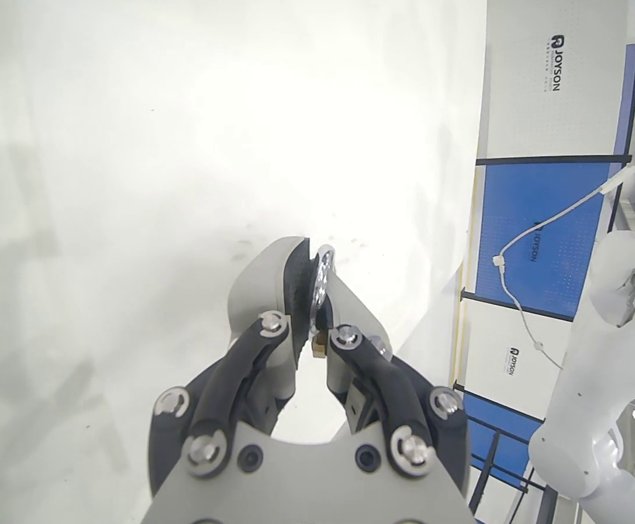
depth of the spot at (302, 173) (m): 0.178
the spot at (327, 400) depth estimate (m): 0.269
the spot at (430, 493) z distance from camera (m): 0.053
